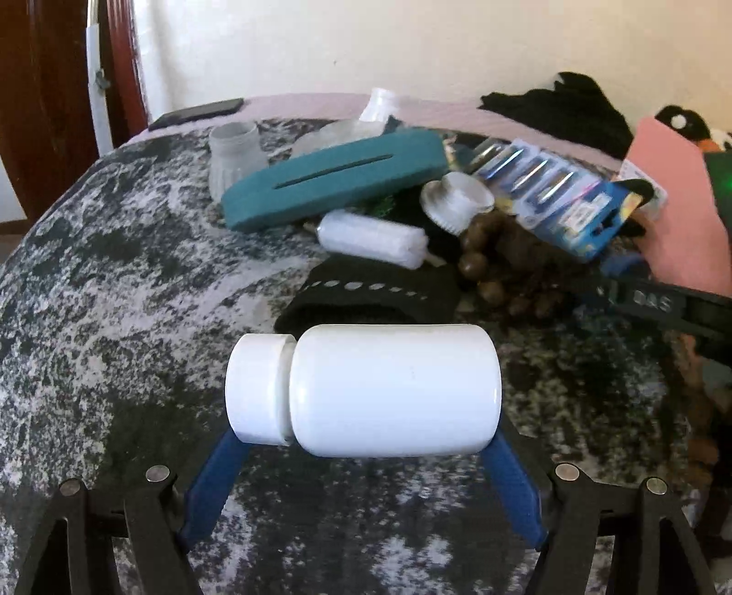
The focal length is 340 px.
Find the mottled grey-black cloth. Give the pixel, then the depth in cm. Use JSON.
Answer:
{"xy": [114, 284], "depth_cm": 20.1}

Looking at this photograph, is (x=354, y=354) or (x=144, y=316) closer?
(x=354, y=354)

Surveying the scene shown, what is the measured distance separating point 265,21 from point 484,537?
78.6 centimetres

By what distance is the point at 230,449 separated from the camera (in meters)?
0.080

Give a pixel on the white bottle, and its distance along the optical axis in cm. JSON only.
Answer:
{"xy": [366, 391], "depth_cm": 7.8}

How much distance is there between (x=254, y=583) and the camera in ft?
0.341

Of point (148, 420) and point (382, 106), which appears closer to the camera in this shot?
point (148, 420)

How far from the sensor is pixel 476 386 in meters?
0.078

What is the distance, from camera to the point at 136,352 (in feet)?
0.554

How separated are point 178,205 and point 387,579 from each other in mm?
311

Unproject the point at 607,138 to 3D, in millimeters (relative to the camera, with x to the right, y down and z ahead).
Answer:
(452, -317, 462)

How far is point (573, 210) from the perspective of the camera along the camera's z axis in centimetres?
20.7

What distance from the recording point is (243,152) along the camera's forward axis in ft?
0.791

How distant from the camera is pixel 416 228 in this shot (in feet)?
0.640

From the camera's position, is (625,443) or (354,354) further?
(625,443)

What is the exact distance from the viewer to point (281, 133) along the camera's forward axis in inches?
13.90

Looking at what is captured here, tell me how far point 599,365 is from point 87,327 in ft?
1.121

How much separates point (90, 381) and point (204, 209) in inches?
6.59

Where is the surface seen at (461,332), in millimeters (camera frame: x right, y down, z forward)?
(25, 6, 87)
